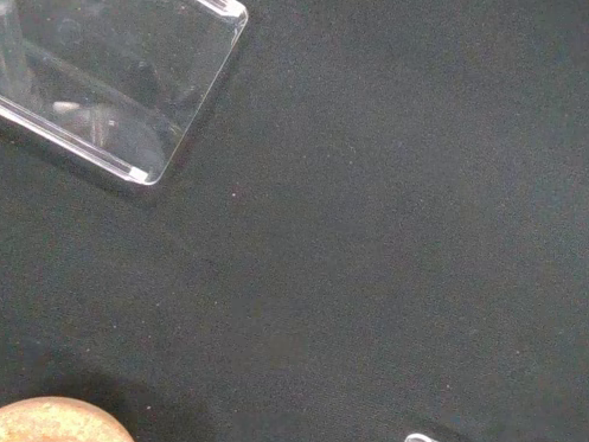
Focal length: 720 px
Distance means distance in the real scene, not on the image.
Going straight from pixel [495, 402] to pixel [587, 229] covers 10.2 cm.
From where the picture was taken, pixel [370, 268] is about 33.3 cm away.
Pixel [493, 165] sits 35.9 cm from the camera.
